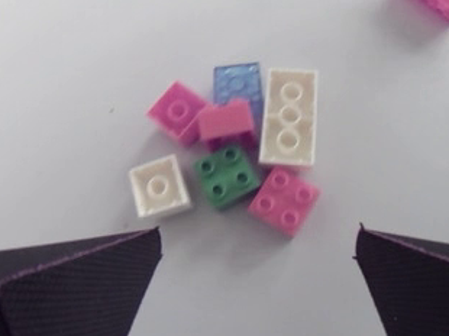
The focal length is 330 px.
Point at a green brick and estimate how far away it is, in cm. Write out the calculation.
Pixel: (228, 175)
Edge pixels: (203, 189), (249, 164)
Span in the image = √((249 − 203)² + (189 − 164)²) = 52 px
Actual span ≈ 3.1 cm
Depth = focal length × actual span / span in the image = 330 × 3.1 / 52 = 19.7 cm
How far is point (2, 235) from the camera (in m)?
0.214
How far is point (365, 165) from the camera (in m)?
0.206
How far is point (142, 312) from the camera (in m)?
0.189
